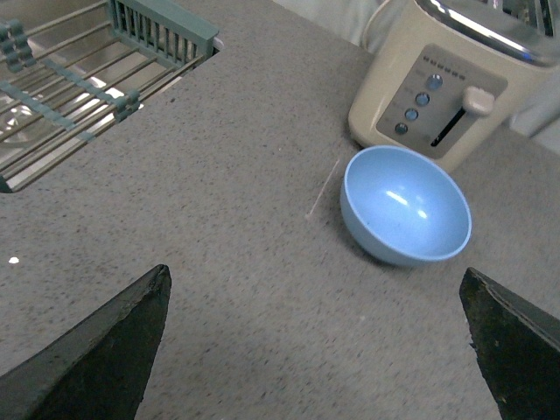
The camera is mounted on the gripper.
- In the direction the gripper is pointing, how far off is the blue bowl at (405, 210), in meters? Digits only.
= 0.267
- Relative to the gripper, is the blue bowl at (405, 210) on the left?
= No.
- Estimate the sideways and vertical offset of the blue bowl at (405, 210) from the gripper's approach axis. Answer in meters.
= 0.134 to the right, 0.123 down
